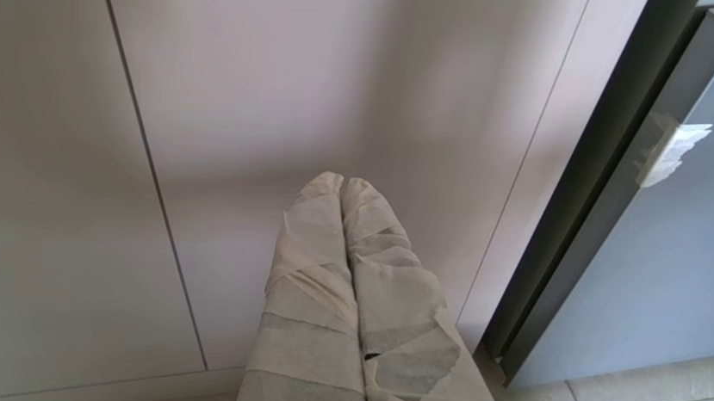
Depth reading at the spot at pixel (419, 114)? [cm]
=> 66.3 centimeters
Depth reading at the spot at pixel (648, 47)? [cm]
=> 68.2 centimeters
Depth reading at the spot at pixel (256, 138)? [cm]
=> 62.8 centimeters
Depth reading at the spot at pixel (666, 50)? [cm]
=> 66.0 centimeters
